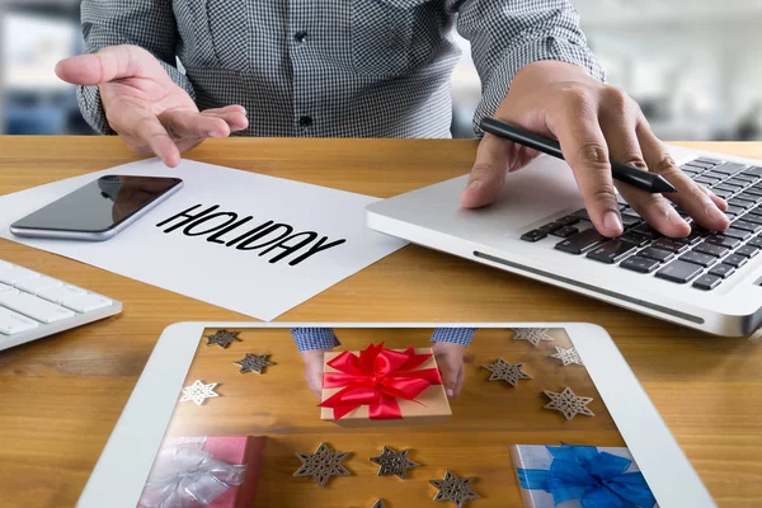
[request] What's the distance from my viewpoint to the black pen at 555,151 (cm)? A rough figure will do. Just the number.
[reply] 70
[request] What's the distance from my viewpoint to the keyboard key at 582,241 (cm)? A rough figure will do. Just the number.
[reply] 61
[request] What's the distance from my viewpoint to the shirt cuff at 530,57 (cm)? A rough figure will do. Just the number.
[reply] 87
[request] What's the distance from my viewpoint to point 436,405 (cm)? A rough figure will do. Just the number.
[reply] 49
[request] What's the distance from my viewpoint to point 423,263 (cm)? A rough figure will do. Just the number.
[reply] 64
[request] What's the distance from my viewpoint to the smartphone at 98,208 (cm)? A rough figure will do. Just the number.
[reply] 70
